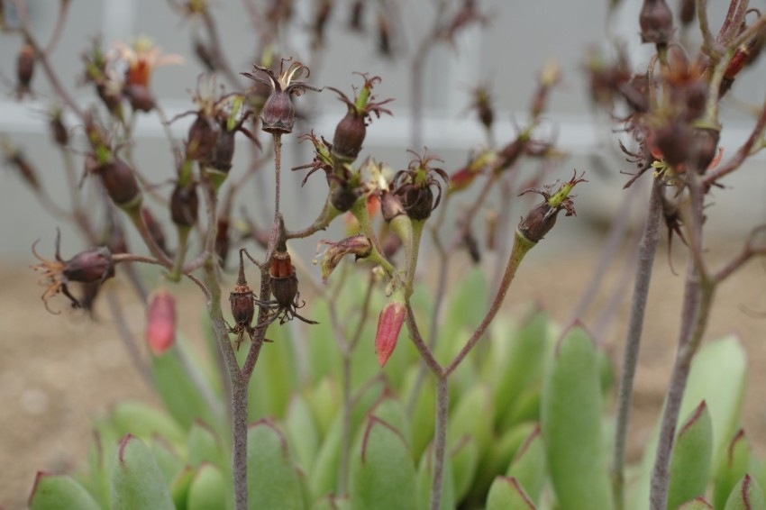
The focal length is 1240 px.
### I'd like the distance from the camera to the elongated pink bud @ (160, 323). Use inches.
16

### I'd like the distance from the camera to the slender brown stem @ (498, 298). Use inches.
11

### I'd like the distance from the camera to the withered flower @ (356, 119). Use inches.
11

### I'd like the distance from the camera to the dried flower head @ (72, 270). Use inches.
11

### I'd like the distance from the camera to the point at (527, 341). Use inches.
19

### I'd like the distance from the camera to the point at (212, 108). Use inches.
13

